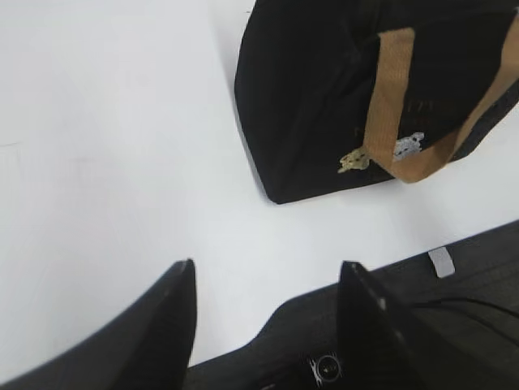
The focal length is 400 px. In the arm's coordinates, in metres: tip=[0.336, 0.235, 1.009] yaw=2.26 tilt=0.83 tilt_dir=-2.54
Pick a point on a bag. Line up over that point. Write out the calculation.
Bag: at (324, 97)
Spot straight below the gripper: (235, 353)
Offset right in the picture ≈ 0.049 m
Offset up in the picture ≈ 0.154 m
Picture right, in the arm's axes = (cos(yaw), sin(yaw)) = (cos(2.26), sin(2.26)) = (-0.636, 0.772)
Picture up, in the arm's axes = (-sin(yaw), cos(yaw)) = (-0.772, -0.636)
Move = offset right · picture right + offset up · picture up = 0.049 · (-0.636, 0.772) + 0.154 · (-0.772, -0.636) = (-0.150, -0.060) m
Target = tip + move = (0.336, 0.235) + (-0.150, -0.060) = (0.186, 0.175) m
Distance to move = √((-0.150)² + (-0.060)²) = 0.162 m
Lined up before moving (within 0.02 m)? 0.162 ≥ 0.02, so no
